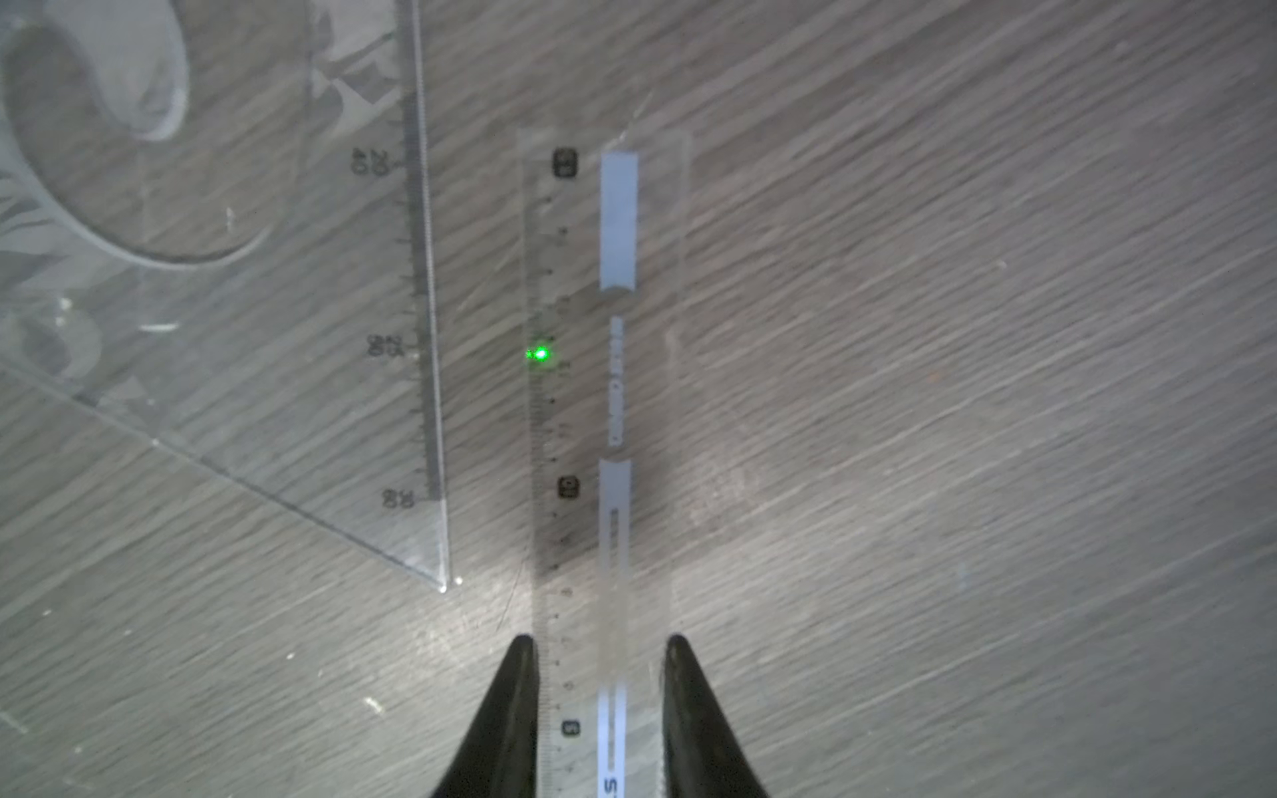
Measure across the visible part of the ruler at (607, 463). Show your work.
True span ≈ 3.4 cm
Opposite edges: (531, 463), (676, 463)
Span in pixels = 676 - 531 = 145 px
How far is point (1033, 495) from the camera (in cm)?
11.0
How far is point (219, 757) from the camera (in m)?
0.122
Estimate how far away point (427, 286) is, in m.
0.094
